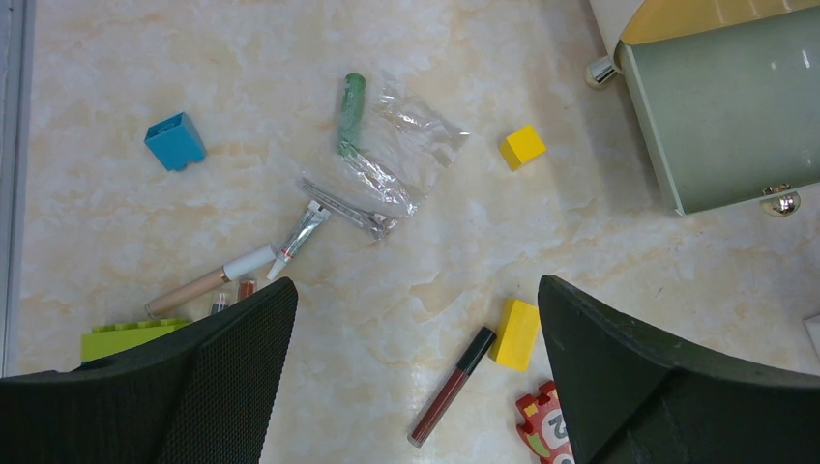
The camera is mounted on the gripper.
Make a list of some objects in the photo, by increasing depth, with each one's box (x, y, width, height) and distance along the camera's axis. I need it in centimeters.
- red puzzle piece: [516, 381, 58, 83]; 31.1 cm
- yellow block: [489, 300, 52, 71]; 31.6 cm
- concealer tube: [145, 268, 85, 50]; 31.8 cm
- blue toy block: [144, 112, 62, 59]; 32.1 cm
- dark red lip gloss: [408, 327, 88, 121]; 32.5 cm
- yellow block: [499, 126, 47, 45]; 33.7 cm
- small silver tube: [267, 200, 64, 79]; 33.7 cm
- green cylinder: [337, 73, 29, 84]; 34.4 cm
- metal tweezers: [301, 178, 96, 63]; 34.5 cm
- clear plastic bag: [302, 72, 167, 168]; 35.0 cm
- open drawer box: [613, 7, 207, 209]; 37.8 cm

